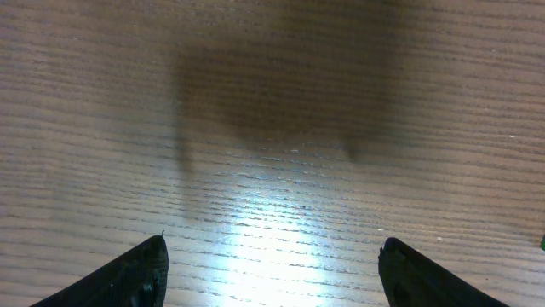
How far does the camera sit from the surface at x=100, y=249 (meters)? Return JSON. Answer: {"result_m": 0.13}
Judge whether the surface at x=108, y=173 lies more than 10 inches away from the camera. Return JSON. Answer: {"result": false}
